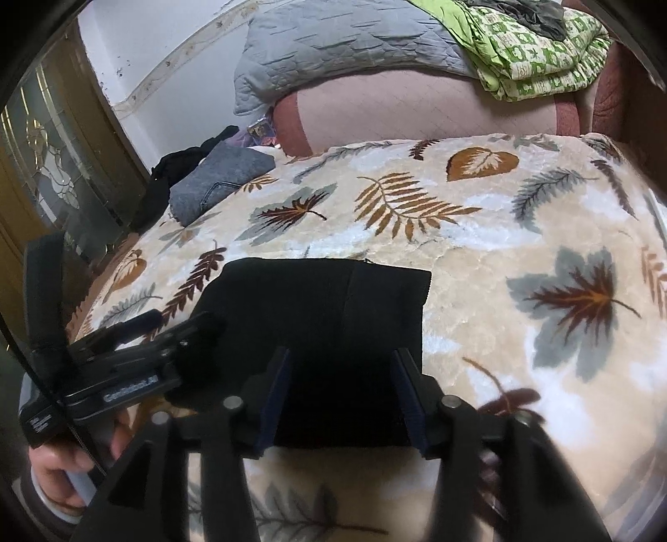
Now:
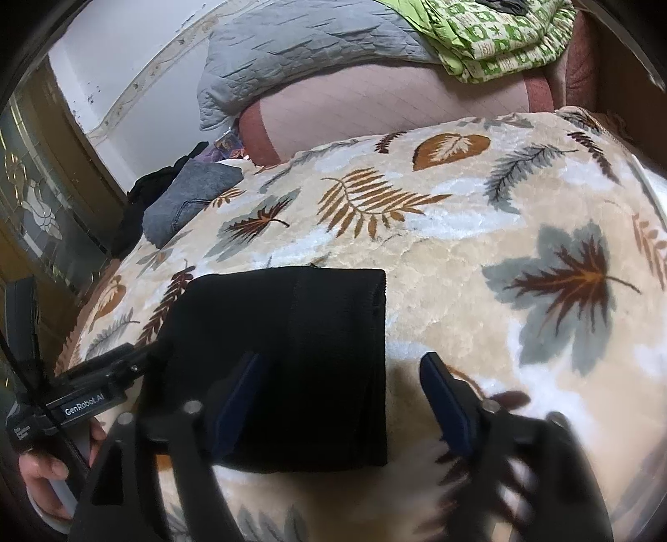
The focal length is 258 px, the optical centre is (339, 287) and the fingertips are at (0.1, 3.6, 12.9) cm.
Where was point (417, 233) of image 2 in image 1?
[451, 241]
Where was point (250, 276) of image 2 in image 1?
[302, 264]
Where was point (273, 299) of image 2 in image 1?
[327, 287]
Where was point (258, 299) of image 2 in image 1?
[311, 286]
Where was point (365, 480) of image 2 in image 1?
[397, 459]
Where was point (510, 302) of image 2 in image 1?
[528, 312]
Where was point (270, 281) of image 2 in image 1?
[324, 270]
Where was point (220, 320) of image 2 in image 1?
[269, 303]
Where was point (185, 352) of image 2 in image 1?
[228, 331]
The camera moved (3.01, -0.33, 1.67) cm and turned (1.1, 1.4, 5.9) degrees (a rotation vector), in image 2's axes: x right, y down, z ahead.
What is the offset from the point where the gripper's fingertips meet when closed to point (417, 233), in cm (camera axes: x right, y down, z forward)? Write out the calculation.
Match in image 1: (451, 241)
Lens distortion: too large to triangulate
Depth: about 23.0 cm
Right of the camera: about 7.3 cm
Down from the camera: about -5.1 cm
Offset = (right, down, depth) - fingertips = (7.3, -5.1, 23.0) - (0.1, 3.6, 12.9) = (7.2, -8.7, 10.1) cm
Between the fingers? no
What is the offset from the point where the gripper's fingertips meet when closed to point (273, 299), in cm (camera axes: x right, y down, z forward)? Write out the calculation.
Match in image 1: (327, 287)
Lens distortion: small
Corrected for the turn = (327, 287) rotated by (-1.1, -1.4, -5.9) degrees = (321, 294)
Parallax in x = 321 - 273 = 48 px
Pixels from centre = 321 - 339 = -18 px
Depth = (focal length * move right - pixels from centre * move ahead) / parallax = (258 * 3.01 - (-18) * 1.67) / 48 = (776.58 - (-30.06)) / 48 = 806.64 / 48 = 16.8 cm
Right of the camera = (x - centre x) * depth / focal length = (273 - 339) * 16.8 / 258 = -4.3 cm
Down from the camera = (y - centre y) * depth / focal length = (299 - 287) * 16.8 / 258 = 0.8 cm
Offset = (right, down, depth) - fingertips = (-4.3, 0.8, 16.8) - (0.1, 3.6, 12.9) = (-4.4, -2.8, 3.9) cm
Between the fingers? no
